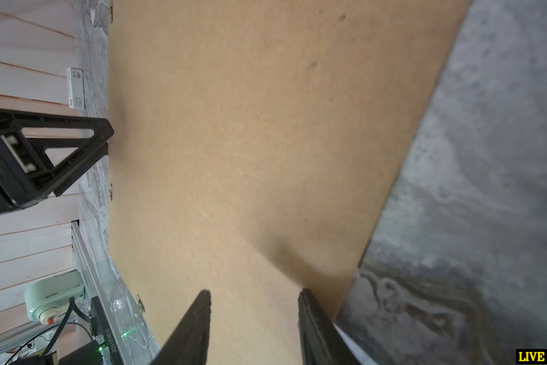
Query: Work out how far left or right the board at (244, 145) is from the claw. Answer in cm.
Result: Best guess: 0.4 cm left.
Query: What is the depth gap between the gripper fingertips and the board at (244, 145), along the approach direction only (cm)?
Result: The board at (244, 145) is 4.4 cm ahead.
